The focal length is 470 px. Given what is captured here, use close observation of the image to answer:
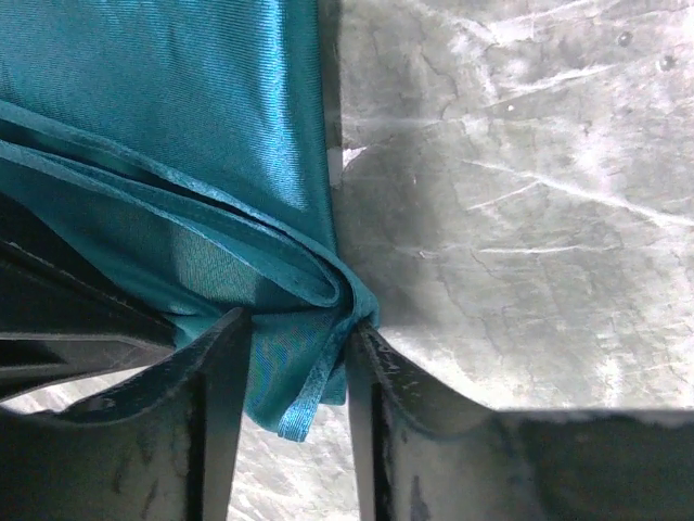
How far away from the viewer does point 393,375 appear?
0.305ft

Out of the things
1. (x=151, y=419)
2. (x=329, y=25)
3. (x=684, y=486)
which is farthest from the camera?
(x=329, y=25)

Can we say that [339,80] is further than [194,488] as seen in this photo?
Yes

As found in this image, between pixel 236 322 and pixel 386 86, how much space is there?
0.073m

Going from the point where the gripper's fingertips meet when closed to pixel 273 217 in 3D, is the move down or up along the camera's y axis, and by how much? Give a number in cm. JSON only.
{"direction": "up", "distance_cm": 3.1}

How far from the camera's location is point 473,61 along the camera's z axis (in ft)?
0.360

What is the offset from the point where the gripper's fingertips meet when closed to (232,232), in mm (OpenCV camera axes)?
(-18, -27, -10)

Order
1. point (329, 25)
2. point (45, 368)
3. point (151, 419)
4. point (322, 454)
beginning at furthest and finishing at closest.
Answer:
point (322, 454) > point (45, 368) > point (329, 25) > point (151, 419)

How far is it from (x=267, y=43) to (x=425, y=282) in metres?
0.078

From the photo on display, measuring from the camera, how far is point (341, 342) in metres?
0.142

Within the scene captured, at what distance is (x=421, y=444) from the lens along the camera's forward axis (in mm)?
47

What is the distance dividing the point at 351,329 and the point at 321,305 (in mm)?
16

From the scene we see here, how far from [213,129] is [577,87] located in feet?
0.301

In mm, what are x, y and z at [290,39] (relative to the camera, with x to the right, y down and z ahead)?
(-14, -54, 114)

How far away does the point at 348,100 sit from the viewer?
4.79 inches

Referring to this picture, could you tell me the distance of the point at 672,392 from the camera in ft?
0.443

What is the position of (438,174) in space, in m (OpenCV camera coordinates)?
(0.024, -0.022, 0.124)

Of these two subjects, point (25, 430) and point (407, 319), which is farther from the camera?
point (407, 319)

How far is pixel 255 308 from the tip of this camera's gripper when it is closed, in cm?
1.6

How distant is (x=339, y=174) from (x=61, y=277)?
0.088 m

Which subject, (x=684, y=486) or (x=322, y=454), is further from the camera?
(x=322, y=454)

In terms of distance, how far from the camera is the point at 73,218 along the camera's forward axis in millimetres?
162

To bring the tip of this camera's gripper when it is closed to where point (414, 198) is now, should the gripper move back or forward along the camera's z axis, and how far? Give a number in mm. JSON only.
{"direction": "back", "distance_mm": 19}

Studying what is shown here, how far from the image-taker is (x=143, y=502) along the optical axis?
59mm

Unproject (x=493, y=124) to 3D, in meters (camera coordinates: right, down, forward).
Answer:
(0.035, -0.033, 0.115)

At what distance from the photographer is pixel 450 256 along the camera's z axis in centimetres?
13.4

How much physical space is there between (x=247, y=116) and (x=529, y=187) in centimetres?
7.5
